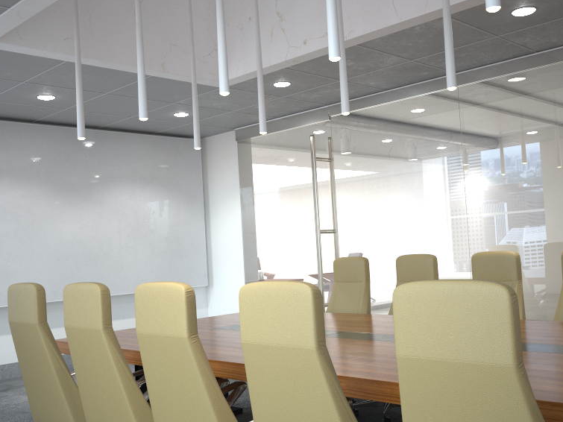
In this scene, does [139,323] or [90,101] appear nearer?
[139,323]

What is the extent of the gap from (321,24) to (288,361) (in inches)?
183

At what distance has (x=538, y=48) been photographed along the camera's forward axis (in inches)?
278

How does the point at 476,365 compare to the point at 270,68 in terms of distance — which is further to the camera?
the point at 270,68

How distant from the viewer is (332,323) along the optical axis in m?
5.45

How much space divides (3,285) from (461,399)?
7.79 meters

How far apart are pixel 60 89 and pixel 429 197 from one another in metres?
4.59

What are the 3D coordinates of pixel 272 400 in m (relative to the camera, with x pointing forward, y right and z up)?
(2.79, -0.04, -0.80)

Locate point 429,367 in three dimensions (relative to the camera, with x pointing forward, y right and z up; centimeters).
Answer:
(219, 49, -52)

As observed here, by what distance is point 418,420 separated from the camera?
7.48ft

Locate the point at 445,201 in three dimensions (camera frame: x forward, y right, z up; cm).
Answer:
(806, 200, 11)

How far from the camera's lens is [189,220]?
10925mm

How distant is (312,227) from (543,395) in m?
7.01

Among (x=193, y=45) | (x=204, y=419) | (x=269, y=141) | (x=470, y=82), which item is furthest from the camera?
(x=269, y=141)

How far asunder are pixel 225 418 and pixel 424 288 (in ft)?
4.65

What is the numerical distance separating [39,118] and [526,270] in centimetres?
661

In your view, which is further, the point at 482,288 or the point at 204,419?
the point at 204,419

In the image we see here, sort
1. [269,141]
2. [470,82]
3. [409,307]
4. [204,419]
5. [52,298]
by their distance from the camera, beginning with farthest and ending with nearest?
[269,141] > [52,298] > [470,82] > [204,419] > [409,307]

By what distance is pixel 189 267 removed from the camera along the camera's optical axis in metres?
10.8

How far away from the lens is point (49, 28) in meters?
6.20

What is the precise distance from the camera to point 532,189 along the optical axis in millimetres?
7298

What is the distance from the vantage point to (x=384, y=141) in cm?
869

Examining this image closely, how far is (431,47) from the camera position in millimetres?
6802
